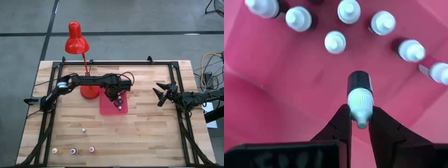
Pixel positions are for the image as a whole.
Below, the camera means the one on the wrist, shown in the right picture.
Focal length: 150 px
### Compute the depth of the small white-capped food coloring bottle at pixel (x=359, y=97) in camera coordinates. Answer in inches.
3.8 in, roughly.

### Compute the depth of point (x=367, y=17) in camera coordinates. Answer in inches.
5.8 in, roughly.

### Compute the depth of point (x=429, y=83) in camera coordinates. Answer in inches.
6.5 in, roughly.

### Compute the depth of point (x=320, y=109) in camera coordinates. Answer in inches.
7.5 in, roughly.

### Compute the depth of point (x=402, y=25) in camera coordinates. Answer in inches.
5.8 in, roughly.

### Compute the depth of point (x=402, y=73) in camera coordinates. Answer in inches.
6.4 in, roughly.

